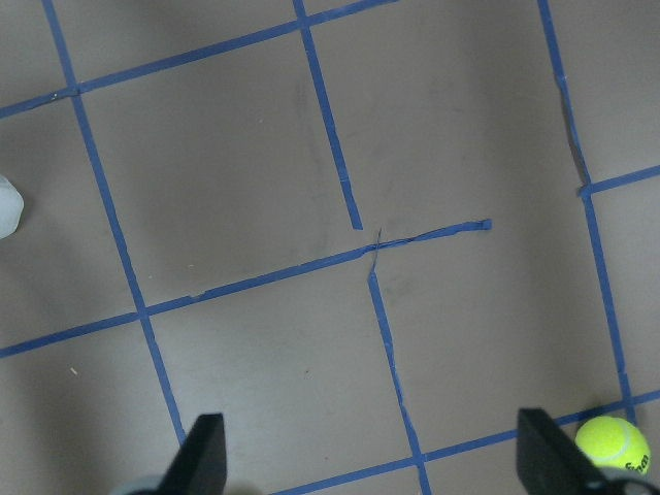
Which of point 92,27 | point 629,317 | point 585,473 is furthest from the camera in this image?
point 629,317

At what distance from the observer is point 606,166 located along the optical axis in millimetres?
494

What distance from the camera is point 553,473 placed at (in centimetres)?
12.1

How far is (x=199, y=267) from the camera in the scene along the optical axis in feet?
1.652

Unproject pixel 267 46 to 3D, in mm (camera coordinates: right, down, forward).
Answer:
(-64, -203, 480)

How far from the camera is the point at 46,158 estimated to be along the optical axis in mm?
491

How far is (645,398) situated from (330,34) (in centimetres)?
51.4

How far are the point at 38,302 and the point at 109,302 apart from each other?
76 millimetres

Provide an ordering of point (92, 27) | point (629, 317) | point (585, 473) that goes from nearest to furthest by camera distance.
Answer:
point (585, 473) → point (92, 27) → point (629, 317)

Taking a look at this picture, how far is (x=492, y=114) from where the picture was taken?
488 mm

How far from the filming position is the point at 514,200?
49.8 cm

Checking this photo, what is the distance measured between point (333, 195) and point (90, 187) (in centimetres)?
25.1

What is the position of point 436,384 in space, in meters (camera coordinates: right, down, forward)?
(0.114, 0.146, 0.518)

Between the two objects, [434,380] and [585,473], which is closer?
[585,473]

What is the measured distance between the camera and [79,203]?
0.496 metres

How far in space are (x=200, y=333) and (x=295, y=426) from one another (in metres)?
0.145

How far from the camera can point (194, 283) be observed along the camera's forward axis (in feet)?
1.658

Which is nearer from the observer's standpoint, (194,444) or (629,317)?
(194,444)

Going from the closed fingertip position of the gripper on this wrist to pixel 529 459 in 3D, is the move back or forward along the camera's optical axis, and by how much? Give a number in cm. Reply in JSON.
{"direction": "back", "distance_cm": 2.4}

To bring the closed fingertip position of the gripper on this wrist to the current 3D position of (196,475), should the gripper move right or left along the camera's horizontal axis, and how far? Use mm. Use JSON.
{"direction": "left", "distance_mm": 45}

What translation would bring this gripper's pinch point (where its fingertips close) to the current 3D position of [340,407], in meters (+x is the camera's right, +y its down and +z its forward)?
(-0.002, 0.115, 0.360)

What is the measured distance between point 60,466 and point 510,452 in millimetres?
498

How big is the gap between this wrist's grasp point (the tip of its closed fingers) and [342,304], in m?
0.348

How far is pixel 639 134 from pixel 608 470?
342 millimetres

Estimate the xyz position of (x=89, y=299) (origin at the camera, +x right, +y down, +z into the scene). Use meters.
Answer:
(-0.256, 0.053, 0.506)

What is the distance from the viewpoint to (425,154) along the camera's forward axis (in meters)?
0.492
